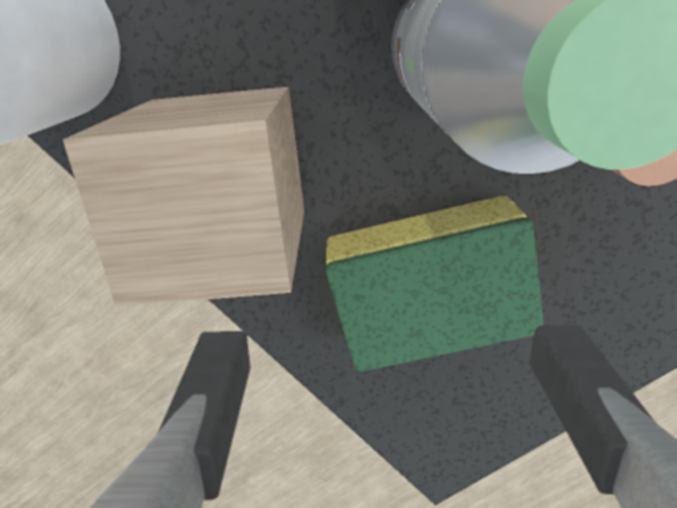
**Question:** Say the depth of the block at pixel (x=193, y=196). Answer in inches. Number only.
**Answer:** 6.3

**Question:** Give the depth of the sponge at pixel (x=435, y=283) relative to the camera. Answer in inches. Number only.
**Answer:** 8.8

**Question:** Is the bottle at pixel (x=565, y=82) out past 1.6 inches from the camera? Yes or no?
**Answer:** Yes

**Question:** Which one's further back, point (x=598, y=259) or point (x=97, y=263)?
**Answer:** point (x=97, y=263)

**Question:** Camera distance of point (x=335, y=72)? Answer in inches. Number only.
**Answer:** 8.7

**Question:** Along the viewing direction, how far away is point (x=405, y=286)? Answer in inches. Number only.
**Answer:** 8.9

**Question:** Between point (x=106, y=306) and point (x=70, y=142), which is at greater depth?
**Answer:** point (x=106, y=306)

